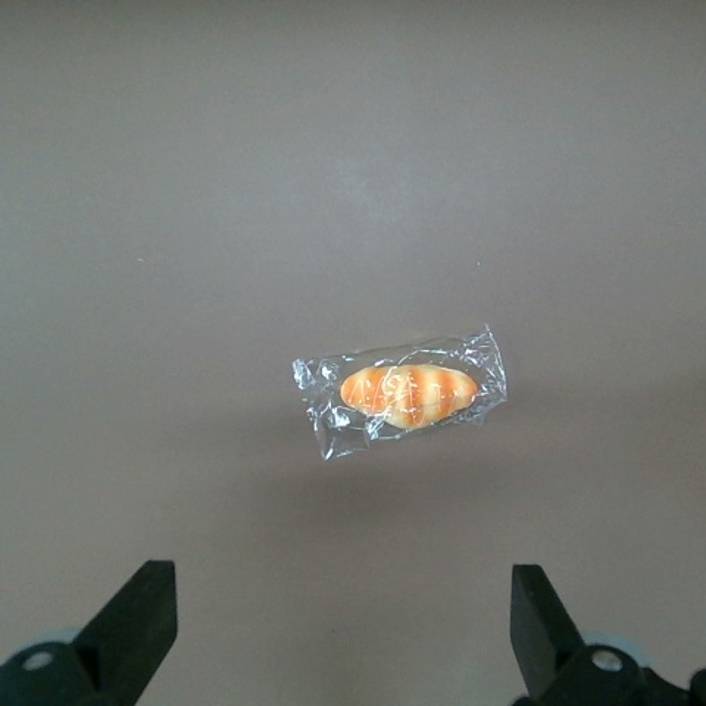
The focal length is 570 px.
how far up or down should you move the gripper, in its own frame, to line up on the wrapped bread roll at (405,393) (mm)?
down by 41
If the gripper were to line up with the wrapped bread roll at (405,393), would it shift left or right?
right
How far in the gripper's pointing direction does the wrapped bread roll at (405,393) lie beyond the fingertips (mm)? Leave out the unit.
373
